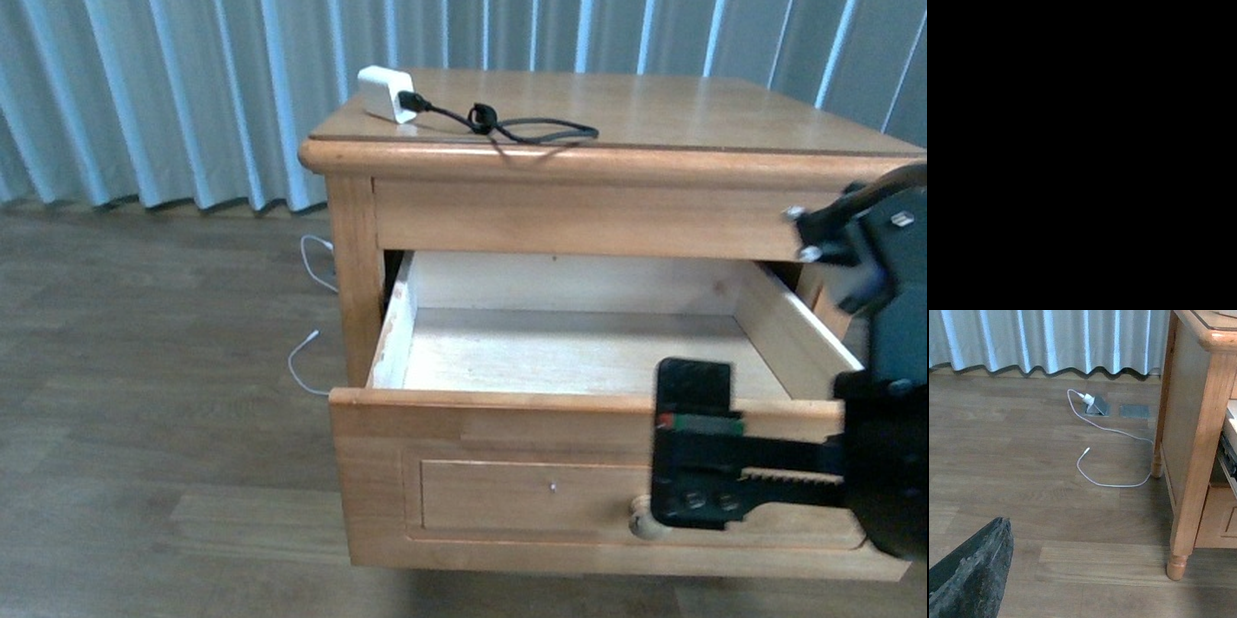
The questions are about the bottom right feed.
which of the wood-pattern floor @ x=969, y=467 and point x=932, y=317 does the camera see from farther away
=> I'd go with point x=932, y=317.
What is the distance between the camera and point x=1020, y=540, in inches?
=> Close to 32.6 inches.
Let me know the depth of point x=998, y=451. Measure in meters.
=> Looks like 1.140 meters.
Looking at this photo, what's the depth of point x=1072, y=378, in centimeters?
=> Maybe 166.9 centimeters.
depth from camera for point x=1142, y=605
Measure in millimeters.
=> It's roughly 666 millimeters from the lens.
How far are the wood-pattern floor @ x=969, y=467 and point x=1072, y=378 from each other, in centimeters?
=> Somewhere around 78.4 centimeters.
